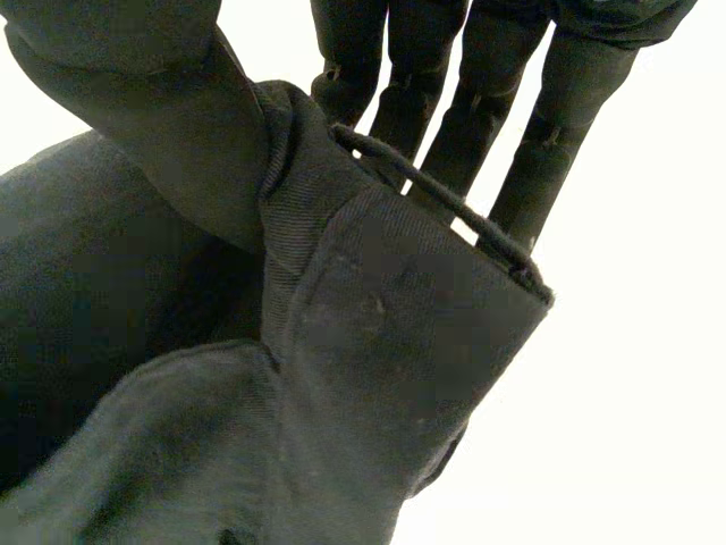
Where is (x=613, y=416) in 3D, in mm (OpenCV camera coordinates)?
(330, 191, 576)

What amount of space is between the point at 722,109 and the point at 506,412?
0.460 meters

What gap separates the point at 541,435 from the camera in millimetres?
609

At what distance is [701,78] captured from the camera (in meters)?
0.527

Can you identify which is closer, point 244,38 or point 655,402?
point 655,402

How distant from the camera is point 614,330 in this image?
1.877 feet

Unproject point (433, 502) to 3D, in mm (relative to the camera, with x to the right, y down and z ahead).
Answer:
(82, 255, 485)

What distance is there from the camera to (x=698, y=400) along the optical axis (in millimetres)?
539

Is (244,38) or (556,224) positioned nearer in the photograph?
(556,224)

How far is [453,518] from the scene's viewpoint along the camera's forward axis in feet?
1.558

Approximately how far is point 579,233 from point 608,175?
81 millimetres

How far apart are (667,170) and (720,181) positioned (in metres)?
0.056

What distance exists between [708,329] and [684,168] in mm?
197

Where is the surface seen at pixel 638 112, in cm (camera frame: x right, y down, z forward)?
(34.9, -19.5, 55.3)

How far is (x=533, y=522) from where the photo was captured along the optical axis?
51.3 cm

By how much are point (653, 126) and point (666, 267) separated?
6.88 inches

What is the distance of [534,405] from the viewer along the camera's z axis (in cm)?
61.2

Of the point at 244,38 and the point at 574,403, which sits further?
the point at 244,38

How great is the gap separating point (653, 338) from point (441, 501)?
1.089ft

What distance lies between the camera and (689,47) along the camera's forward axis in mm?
531

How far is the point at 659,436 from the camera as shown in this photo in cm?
55.6
